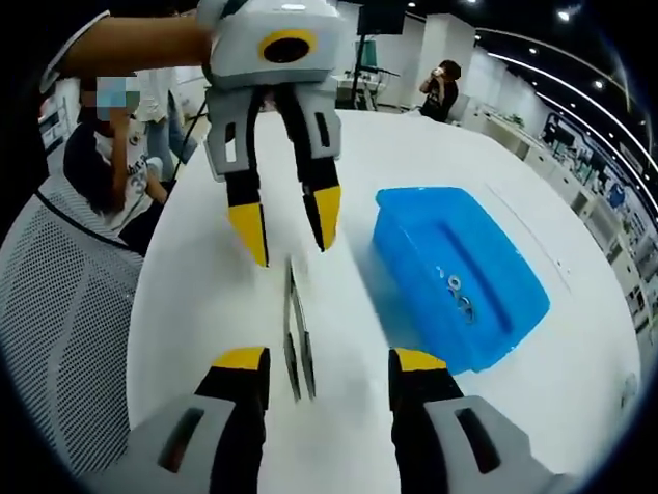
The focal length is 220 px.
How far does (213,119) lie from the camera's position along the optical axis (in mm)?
108

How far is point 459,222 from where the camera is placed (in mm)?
224

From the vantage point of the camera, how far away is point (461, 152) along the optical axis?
469 millimetres

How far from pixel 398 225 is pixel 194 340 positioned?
184 mm

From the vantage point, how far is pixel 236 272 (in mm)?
182

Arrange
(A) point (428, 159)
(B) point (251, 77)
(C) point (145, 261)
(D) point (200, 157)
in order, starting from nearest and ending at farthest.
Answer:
1. (B) point (251, 77)
2. (C) point (145, 261)
3. (D) point (200, 157)
4. (A) point (428, 159)

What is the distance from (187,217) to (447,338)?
29.0 cm

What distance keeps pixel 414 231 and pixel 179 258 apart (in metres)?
0.253

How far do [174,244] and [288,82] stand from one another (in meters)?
0.195

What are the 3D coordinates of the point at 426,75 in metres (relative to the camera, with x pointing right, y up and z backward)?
(1.805, 3.257, -2.878)

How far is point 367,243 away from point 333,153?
10.3 centimetres

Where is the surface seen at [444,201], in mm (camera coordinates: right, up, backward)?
(130, 52, -219)

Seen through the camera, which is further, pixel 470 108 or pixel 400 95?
pixel 400 95

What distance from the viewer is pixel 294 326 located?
0.507ft

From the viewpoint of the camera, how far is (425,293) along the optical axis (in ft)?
0.468

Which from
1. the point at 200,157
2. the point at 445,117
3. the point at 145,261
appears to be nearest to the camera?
the point at 145,261

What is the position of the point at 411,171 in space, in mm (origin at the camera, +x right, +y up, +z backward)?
(139, 128, -337)

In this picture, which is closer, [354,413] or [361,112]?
[354,413]

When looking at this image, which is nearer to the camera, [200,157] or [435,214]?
[435,214]

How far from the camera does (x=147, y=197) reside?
1.813ft

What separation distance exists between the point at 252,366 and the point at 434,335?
0.121 meters

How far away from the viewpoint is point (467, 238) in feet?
0.699

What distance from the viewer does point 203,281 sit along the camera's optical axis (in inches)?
6.78
